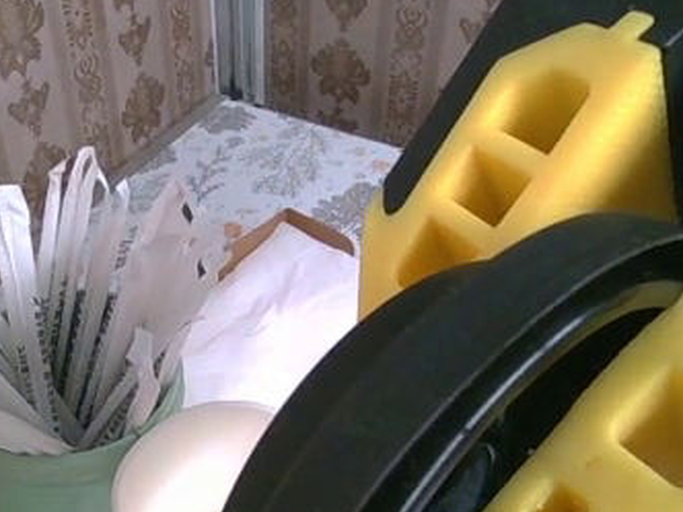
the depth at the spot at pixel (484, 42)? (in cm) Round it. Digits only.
12
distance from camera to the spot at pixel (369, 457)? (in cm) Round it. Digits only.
6
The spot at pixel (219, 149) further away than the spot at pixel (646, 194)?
yes
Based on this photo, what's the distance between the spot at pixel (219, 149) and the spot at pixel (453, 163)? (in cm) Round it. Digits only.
68
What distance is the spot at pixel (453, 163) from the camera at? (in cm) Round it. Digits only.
11
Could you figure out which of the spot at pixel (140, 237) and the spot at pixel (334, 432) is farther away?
spot at pixel (140, 237)
